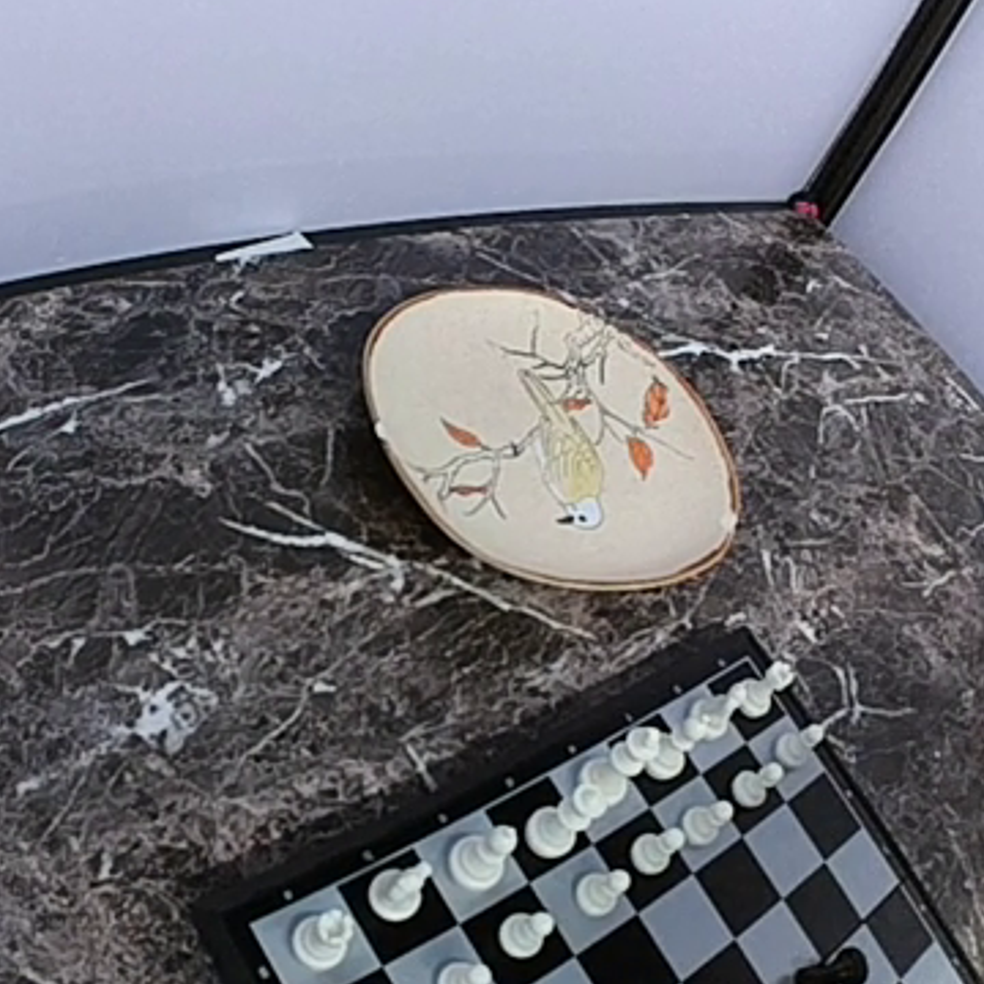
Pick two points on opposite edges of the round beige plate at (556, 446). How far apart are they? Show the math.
Real size ~ 19.8 cm
Edge pixels: (368, 353), (730, 534)
Size in the image = sqrt((730 - 368)**2 + (534 - 353)**2) = 405 px
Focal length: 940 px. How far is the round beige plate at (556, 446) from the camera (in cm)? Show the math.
Distance = focal length * real size / size in the image = 940 * 19.8 / 405 = 46.0 cm
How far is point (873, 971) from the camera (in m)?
0.327
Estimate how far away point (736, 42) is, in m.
0.576
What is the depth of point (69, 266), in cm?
48.7
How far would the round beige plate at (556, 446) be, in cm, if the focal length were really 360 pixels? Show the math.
Distance = focal length * real size / size in the image = 360 * 19.8 / 405 = 17.6 cm
